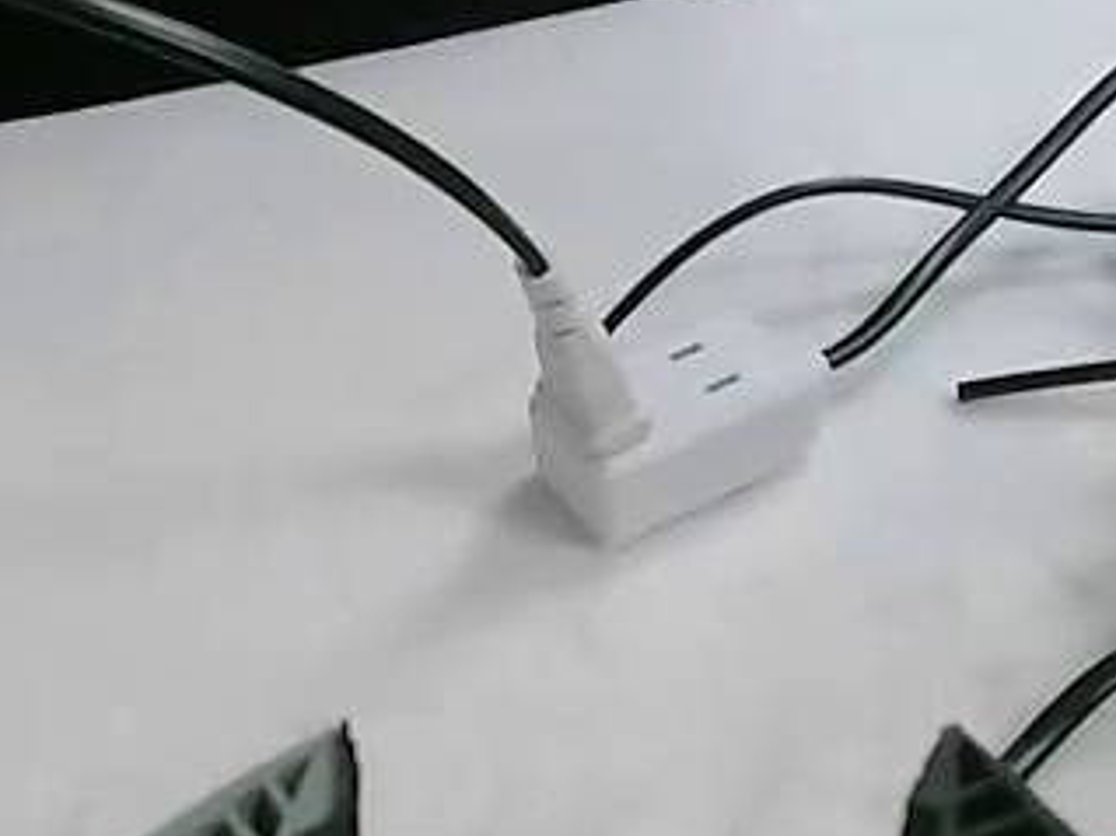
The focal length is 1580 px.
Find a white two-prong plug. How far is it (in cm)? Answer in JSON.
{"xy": [648, 431], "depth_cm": 28.1}
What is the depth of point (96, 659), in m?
0.290
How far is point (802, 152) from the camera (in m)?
0.389
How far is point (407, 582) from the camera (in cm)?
29.3
